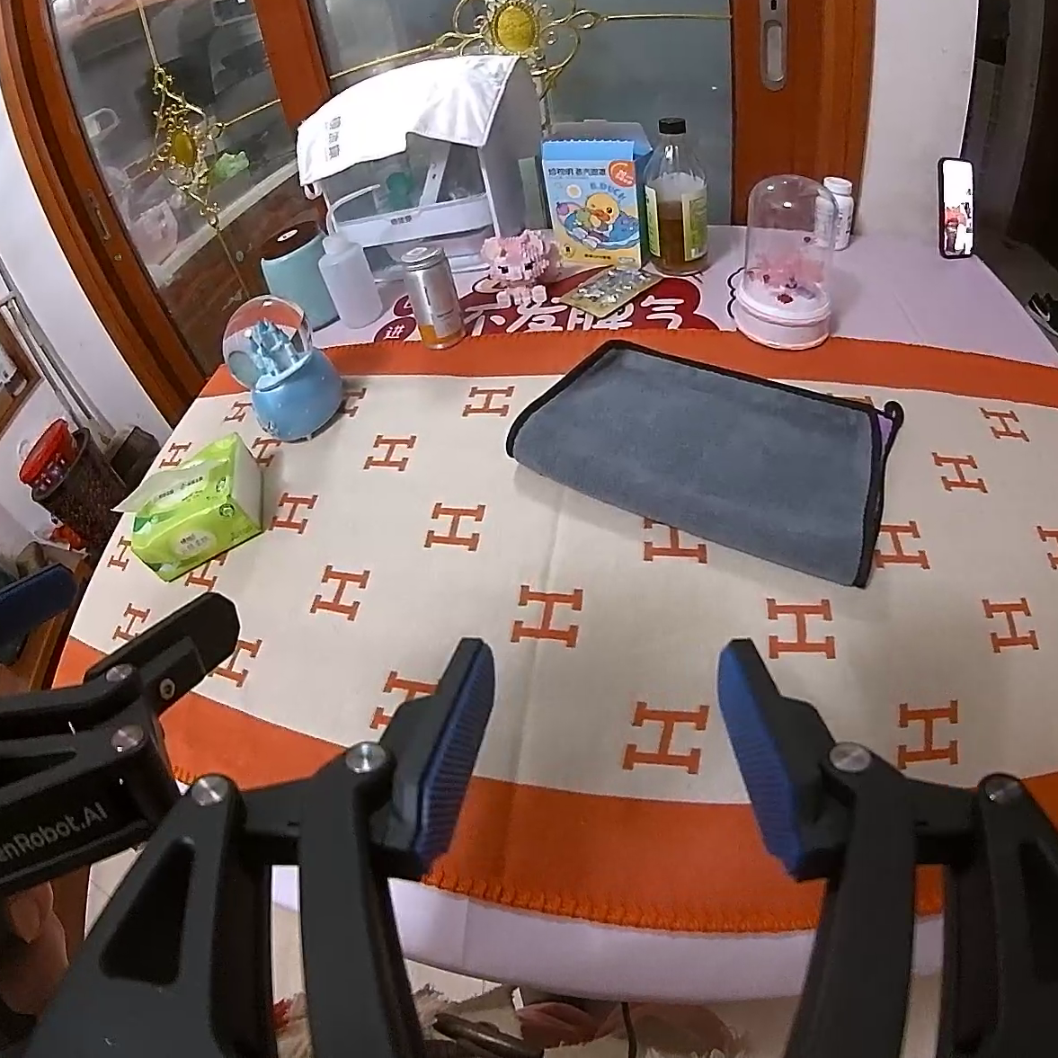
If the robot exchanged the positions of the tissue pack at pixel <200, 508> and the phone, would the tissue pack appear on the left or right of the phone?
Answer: right
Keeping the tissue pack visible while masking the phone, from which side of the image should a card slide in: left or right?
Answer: right
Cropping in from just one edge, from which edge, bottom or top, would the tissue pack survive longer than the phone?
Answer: top
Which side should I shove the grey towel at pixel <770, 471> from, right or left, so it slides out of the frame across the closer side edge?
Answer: left
